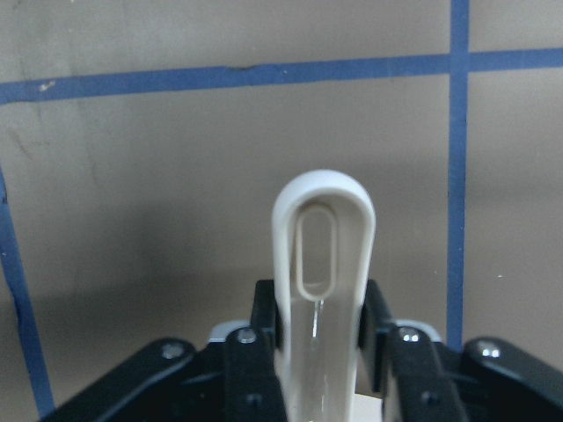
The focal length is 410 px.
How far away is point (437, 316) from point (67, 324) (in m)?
0.197

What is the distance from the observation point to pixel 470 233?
21.9 centimetres

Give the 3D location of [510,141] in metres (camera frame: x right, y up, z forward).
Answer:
(0.118, 0.036, 0.212)

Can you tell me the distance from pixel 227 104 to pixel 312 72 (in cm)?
4.4

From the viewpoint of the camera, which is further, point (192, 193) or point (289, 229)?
point (192, 193)

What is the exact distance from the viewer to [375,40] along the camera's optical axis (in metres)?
0.198

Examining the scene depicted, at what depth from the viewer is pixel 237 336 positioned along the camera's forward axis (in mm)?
109

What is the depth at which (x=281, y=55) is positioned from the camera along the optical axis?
196 millimetres

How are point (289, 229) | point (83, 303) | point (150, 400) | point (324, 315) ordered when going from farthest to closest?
point (83, 303), point (324, 315), point (289, 229), point (150, 400)

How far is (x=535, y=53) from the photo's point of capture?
0.675 ft

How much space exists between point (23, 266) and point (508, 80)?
262 millimetres

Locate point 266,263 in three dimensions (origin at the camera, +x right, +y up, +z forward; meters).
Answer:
(-0.010, -0.028, 0.212)

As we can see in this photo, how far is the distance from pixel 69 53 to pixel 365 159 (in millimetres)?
150

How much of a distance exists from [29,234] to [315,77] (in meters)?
0.160

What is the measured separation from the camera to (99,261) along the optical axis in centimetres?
20.5

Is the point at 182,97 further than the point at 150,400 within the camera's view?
Yes

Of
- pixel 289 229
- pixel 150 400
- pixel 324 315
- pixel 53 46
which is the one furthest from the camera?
pixel 53 46

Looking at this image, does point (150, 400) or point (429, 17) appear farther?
point (429, 17)

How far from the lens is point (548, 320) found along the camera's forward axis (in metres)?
0.232

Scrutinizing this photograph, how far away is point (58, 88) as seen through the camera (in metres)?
0.190

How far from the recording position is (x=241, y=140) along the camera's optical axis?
7.90 inches

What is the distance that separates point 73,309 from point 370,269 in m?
0.155

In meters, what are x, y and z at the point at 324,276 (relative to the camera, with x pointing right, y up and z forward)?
(0.020, -0.035, 0.214)
